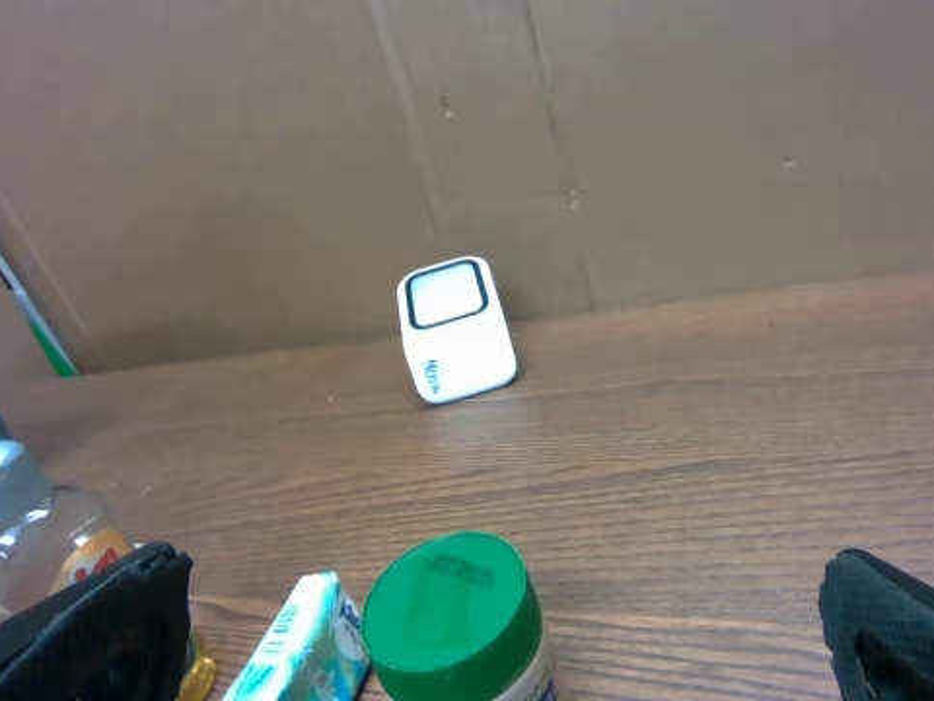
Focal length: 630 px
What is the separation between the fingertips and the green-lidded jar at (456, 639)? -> About 14.2 centimeters.
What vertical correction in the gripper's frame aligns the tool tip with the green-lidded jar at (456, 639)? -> 11.2 centimeters down.
